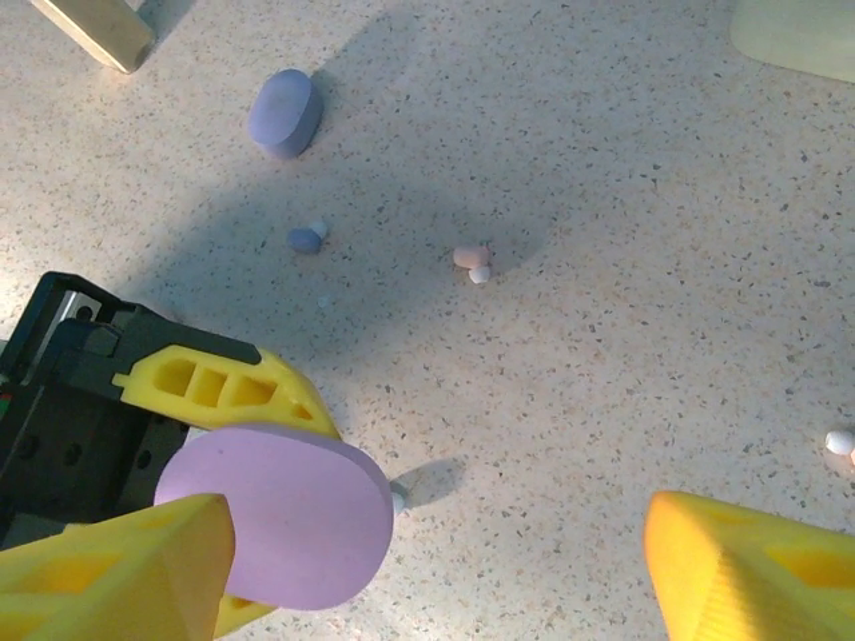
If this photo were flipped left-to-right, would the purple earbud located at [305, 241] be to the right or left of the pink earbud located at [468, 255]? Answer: Right.
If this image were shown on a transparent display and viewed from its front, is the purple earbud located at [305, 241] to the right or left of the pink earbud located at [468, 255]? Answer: Left.
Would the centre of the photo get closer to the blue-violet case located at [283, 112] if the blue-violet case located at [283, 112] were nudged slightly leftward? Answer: No.
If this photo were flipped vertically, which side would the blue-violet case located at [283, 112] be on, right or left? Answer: Left.
